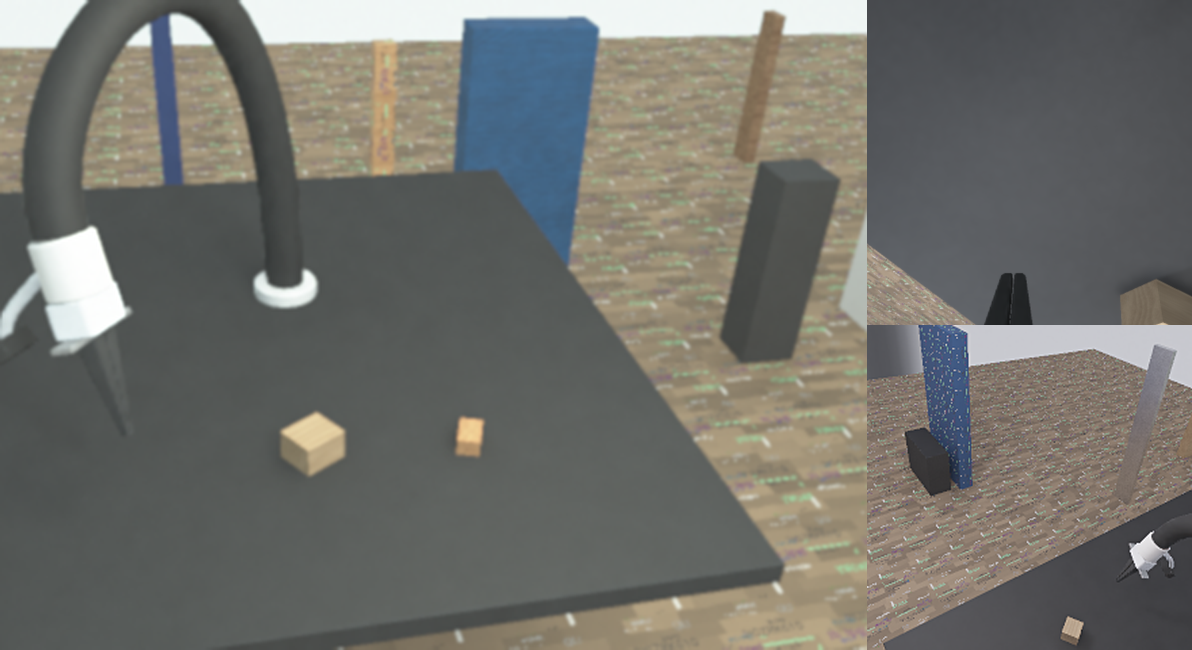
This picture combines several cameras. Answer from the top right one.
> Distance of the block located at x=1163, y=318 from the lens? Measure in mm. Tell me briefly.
The depth of the block located at x=1163, y=318 is 242 millimetres.
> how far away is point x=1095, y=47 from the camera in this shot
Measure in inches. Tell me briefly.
From the viewpoint of this photo, point x=1095, y=47 is 5.4 inches away.
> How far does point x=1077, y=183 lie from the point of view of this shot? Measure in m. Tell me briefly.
The range from the camera to point x=1077, y=183 is 0.202 metres.
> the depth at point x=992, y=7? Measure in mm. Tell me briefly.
Looking through the camera, point x=992, y=7 is about 134 millimetres away.
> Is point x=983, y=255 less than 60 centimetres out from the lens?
Yes.
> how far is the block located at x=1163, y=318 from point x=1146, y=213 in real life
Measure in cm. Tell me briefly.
Point x=1146, y=213 and the block located at x=1163, y=318 sit about 10.2 centimetres from each other.
